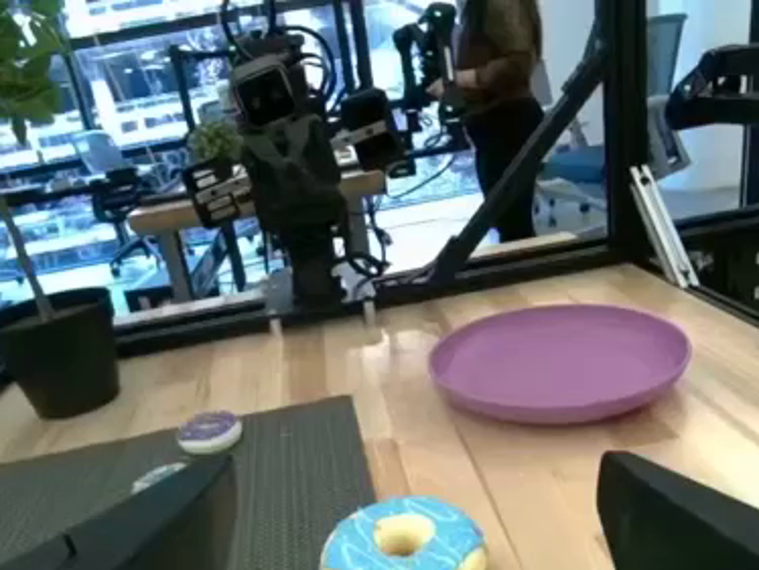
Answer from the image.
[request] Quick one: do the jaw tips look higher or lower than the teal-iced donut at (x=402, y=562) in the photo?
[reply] Higher.
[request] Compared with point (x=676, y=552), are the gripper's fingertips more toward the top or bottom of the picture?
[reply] Top.
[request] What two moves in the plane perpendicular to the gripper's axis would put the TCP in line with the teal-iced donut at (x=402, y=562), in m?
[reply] Right by 0.008 meters; down by 0.133 meters.
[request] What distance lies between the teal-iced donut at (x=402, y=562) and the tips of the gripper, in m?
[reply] 0.209 meters.
